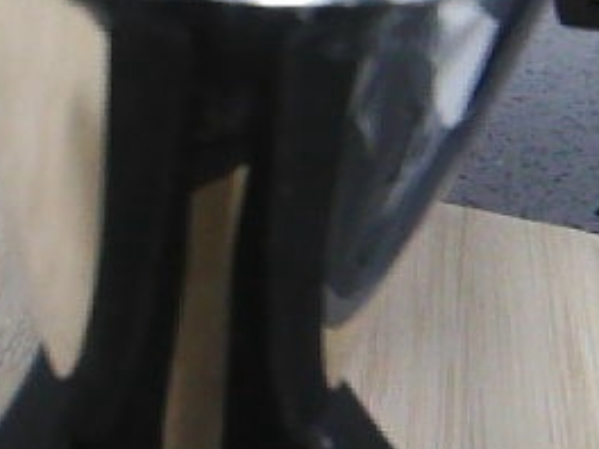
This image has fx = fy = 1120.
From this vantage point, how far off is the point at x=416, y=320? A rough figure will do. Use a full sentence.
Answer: In this image, the depth of the point at x=416, y=320 is roughly 250 mm.
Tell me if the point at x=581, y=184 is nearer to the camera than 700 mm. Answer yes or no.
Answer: yes
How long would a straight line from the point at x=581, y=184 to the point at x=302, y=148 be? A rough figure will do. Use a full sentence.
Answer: distance from the point at x=581, y=184 to the point at x=302, y=148 is roughly 290 mm
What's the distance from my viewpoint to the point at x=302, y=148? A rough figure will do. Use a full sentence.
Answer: The distance from the camera to the point at x=302, y=148 is 71 mm.
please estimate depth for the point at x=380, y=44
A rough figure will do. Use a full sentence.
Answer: The scene depth at the point at x=380, y=44 is 69 mm.
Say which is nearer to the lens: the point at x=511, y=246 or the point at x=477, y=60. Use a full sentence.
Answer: In this photo, of the point at x=511, y=246 and the point at x=477, y=60, the one closer to the camera is the point at x=477, y=60.
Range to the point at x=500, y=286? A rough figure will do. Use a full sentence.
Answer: The distance from the camera to the point at x=500, y=286 is 265 mm.
